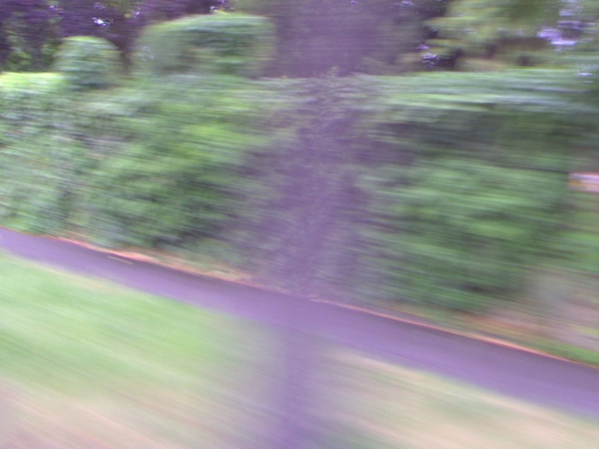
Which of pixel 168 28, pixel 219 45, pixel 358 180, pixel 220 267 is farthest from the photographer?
pixel 168 28

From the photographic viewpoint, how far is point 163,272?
869 cm

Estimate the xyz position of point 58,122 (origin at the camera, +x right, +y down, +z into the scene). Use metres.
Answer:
(-4.22, -1.74, 11.25)

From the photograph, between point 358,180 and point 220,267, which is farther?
point 220,267

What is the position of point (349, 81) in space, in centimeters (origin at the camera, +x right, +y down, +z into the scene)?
(18, -48, 215)

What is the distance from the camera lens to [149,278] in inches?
321

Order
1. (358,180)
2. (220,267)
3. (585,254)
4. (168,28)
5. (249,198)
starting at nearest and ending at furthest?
(358,180), (585,254), (249,198), (220,267), (168,28)

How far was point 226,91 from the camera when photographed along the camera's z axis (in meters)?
9.27

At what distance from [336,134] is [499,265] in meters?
4.78

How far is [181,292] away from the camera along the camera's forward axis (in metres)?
7.58

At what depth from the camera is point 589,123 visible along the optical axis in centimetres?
613

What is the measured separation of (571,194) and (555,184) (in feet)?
0.68

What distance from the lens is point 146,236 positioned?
9.37m

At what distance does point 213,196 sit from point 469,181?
3482 millimetres

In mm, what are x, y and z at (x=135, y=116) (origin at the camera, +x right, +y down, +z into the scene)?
(-2573, -1646, 10001)

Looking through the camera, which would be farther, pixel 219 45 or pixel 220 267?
pixel 219 45

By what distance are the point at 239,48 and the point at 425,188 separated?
4012 mm

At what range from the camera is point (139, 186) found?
30.2 feet

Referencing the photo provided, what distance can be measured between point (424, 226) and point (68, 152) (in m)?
6.74

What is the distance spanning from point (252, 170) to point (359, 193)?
6397 mm

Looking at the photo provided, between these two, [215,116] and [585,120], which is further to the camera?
[215,116]

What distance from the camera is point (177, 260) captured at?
915 centimetres

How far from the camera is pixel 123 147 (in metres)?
10.5
